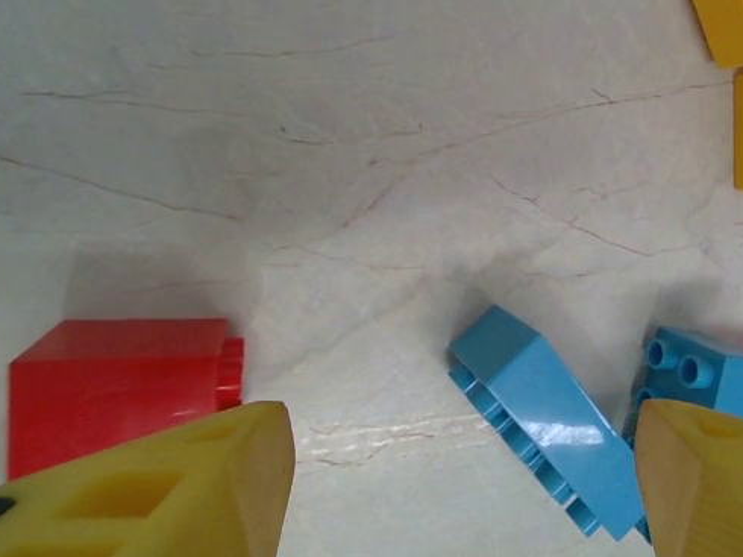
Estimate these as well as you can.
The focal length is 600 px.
Looking at the picture, what's the actual width of the blue lego @ (508,372) in inches? Just the number. 0.9
Not the pixel distance, the real one: how far is the red lego @ (97,384) from the blue lego @ (508,372) in inches? Just the number. 3.5
Of the blue lego @ (508,372) and the red lego @ (97,384), which has the smaller depth? red lego
